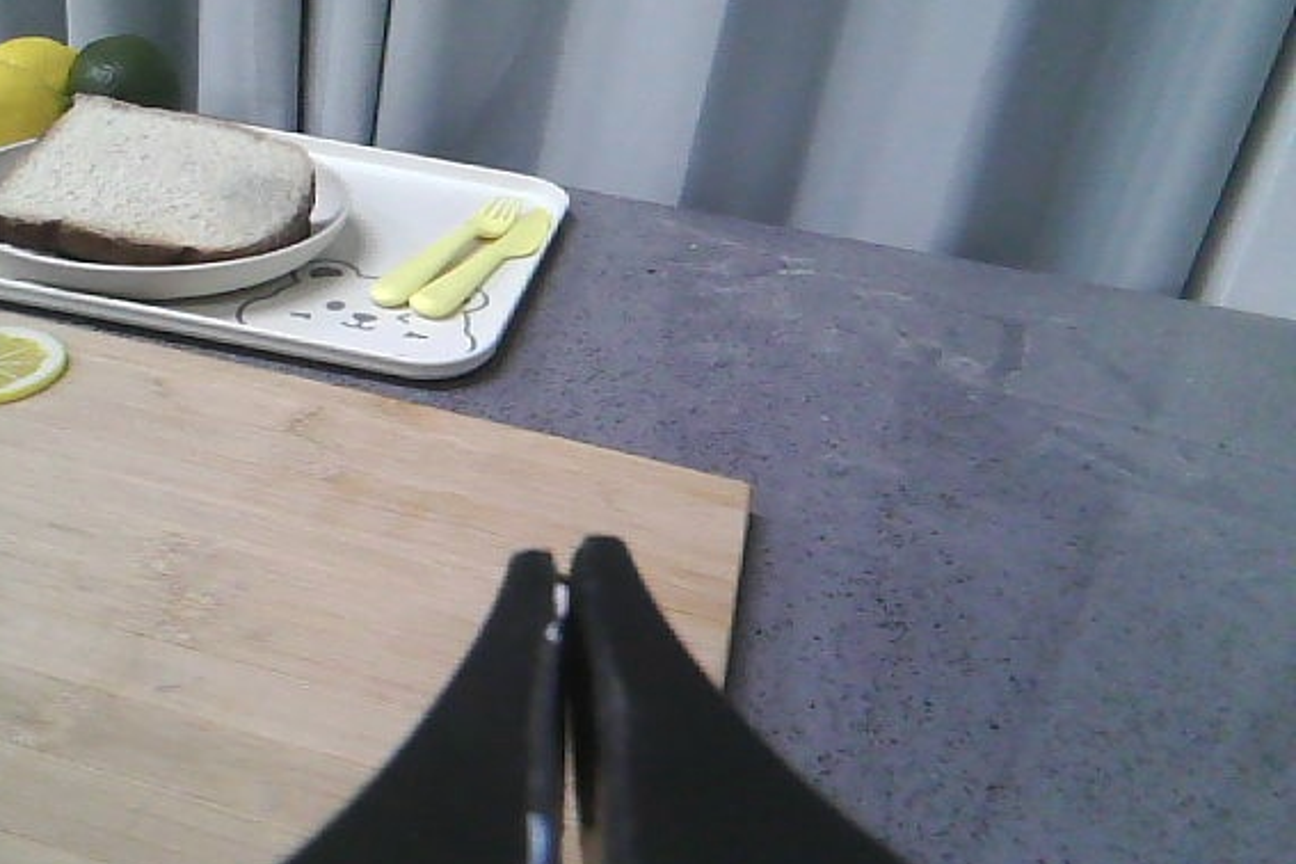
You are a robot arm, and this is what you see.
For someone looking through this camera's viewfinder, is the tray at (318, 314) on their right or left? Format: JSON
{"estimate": "left"}
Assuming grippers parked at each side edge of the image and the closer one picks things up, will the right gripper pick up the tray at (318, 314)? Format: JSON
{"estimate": "no"}
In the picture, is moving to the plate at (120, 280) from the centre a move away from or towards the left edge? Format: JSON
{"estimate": "towards"}
